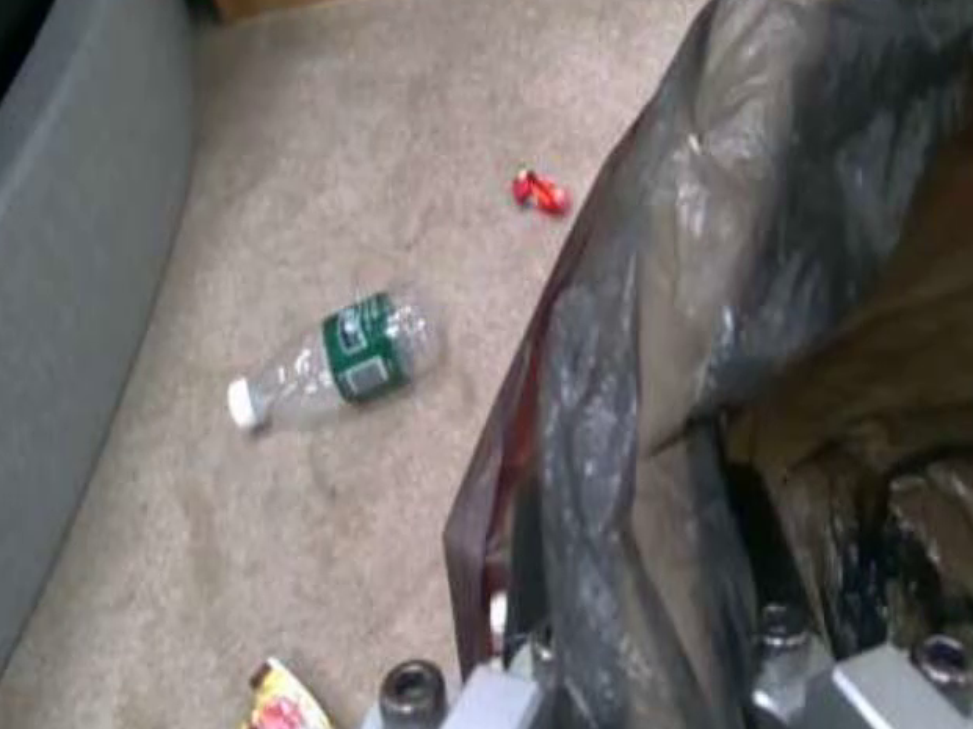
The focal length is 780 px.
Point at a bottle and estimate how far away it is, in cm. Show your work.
Pixel: (375, 345)
Endpoints: (232, 417), (428, 319)
Span in pixels = √((428 − 232)² + (417 − 319)²) = 219 px
Real span ≈ 18.8 cm
Depth = focal length × real span ÷ span in pixels = 780 × 18.8 ÷ 219 = 67.0 cm
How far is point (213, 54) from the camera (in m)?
1.054
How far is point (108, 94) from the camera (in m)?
0.731
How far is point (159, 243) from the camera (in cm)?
81.9
